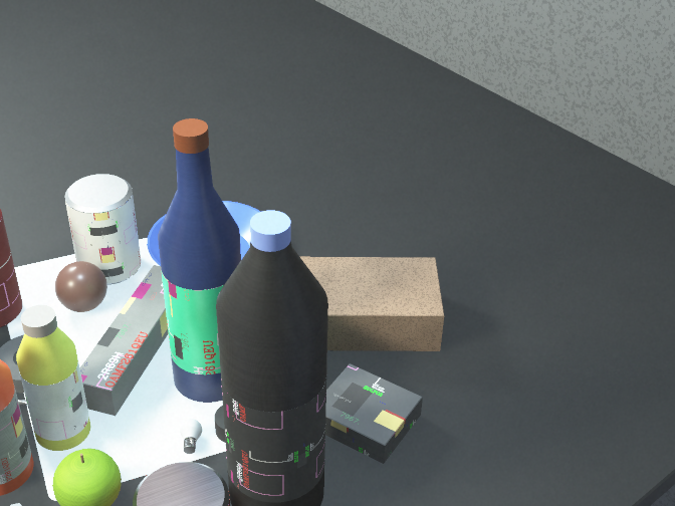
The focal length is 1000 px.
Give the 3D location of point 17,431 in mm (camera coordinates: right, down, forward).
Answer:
(-288, 160, 891)

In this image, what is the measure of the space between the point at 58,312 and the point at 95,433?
0.19 metres

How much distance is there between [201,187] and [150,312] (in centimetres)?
23.5

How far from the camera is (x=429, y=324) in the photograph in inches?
41.37

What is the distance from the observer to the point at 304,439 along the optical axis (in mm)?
828

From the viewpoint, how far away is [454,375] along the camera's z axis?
1.05m

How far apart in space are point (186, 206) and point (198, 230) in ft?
0.08

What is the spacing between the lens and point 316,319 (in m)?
0.76

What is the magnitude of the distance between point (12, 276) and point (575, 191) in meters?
0.72

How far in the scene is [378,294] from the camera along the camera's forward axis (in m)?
1.07

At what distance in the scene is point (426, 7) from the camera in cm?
156.6

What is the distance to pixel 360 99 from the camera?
1.50 metres

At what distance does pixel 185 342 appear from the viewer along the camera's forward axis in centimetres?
96.3

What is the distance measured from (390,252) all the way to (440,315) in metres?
0.18

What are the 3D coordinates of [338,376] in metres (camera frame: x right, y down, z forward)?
(0.000, 0.125, 1.005)

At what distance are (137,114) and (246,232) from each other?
0.34 meters

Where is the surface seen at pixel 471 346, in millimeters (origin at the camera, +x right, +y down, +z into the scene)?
(146, 102, 1084)

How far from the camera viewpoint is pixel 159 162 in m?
1.35
